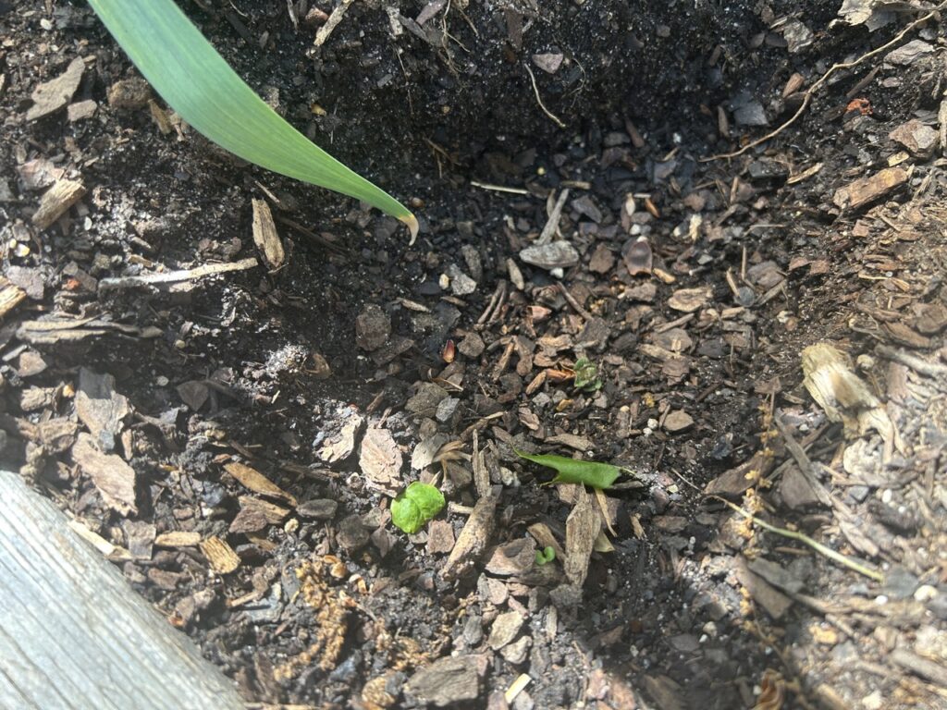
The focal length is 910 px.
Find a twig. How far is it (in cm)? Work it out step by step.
Pixel: (810, 543)
Edges: (711, 497), (883, 581)
Size in the image = √((883 - 711)² + (581 - 497)²) = 191 px
Physical size ≈ 5.6 cm
Distance from the camera = focal length · physical size / size in the image = 910 · 5.6 / 191 = 26.7 cm
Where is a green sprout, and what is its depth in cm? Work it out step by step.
Pixel: (576, 470)
Edges: (514, 451), (617, 478)
Size in the image = √((617 - 514)² + (478 - 451)²) = 106 px
Physical size ≈ 3.6 cm
Distance from the camera = focal length · physical size / size in the image = 910 · 3.6 / 106 = 30.9 cm
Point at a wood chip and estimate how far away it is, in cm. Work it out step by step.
Pixel: (845, 394)
Edges: (804, 349), (899, 448)
Size in the image = √((899 - 804)² + (448 - 349)²) = 137 px
Physical size ≈ 4.3 cm
Distance from the camera = focal length · physical size / size in the image = 910 · 4.3 / 137 = 28.6 cm
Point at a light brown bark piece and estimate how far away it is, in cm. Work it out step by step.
Pixel: (267, 235)
Edges: (257, 200), (276, 268)
Size in the image = √((276 - 257)² + (268 - 200)²) = 71 px
Physical size ≈ 2.4 cm
Distance from the camera = focal length · physical size / size in the image = 910 · 2.4 / 71 = 30.8 cm
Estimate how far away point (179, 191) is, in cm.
29.5
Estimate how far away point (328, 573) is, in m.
0.29
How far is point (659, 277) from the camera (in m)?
0.35
